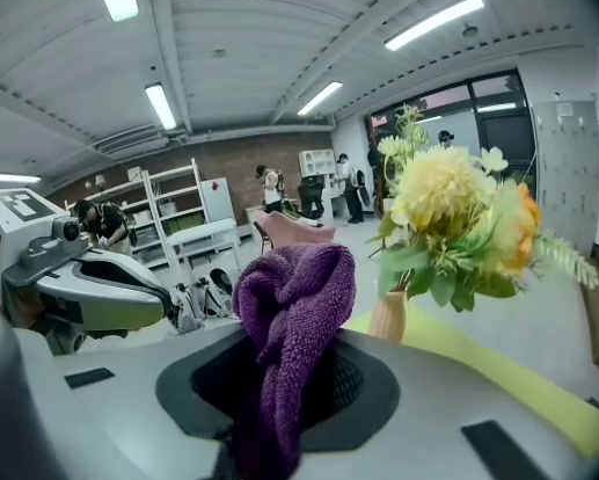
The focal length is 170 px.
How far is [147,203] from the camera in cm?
283.1

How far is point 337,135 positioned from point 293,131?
1.272 m

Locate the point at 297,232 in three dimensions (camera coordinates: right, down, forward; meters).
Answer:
(-0.019, -0.067, 1.559)

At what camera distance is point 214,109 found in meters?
2.647

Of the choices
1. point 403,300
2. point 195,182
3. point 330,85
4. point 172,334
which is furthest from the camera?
point 195,182

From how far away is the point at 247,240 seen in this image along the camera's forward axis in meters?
4.054

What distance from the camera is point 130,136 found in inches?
80.04

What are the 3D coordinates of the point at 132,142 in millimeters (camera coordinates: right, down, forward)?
(-3070, -1853, 2161)

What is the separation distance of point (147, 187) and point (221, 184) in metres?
1.470

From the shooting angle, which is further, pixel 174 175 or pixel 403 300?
pixel 174 175

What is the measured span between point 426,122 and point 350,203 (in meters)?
2.383

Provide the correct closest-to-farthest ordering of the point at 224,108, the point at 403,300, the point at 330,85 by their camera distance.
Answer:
the point at 403,300 → the point at 330,85 → the point at 224,108

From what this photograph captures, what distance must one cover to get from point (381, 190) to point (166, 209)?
141.24 inches

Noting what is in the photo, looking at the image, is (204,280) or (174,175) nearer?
(204,280)

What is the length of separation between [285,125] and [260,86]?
4.816 ft

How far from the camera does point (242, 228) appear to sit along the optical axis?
4.238 metres

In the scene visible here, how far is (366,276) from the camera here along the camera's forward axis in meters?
1.895

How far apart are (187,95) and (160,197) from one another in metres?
1.912

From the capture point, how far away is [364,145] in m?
3.928

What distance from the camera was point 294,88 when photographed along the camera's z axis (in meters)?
2.526

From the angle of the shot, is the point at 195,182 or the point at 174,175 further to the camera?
the point at 195,182

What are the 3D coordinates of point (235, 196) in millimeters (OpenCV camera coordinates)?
(-1532, -1059, 3996)

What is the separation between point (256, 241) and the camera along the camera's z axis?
386.8 centimetres
